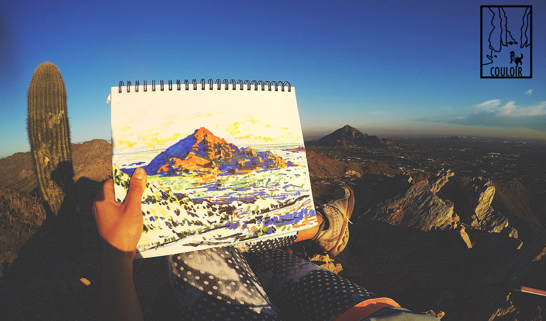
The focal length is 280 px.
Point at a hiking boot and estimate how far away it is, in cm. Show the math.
Pixel: (336, 222)
Edge pixels: (327, 253), (345, 186)
Apparent size = sqrt((345 - 327)^2 + (253 - 186)^2) = 69 px
Physical size ≈ 22.0 cm
Depth = focal length * physical size / apparent size = 280 * 22.0 / 69 = 89.3 cm
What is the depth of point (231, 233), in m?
0.666
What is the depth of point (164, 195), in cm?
61.9
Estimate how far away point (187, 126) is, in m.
0.657
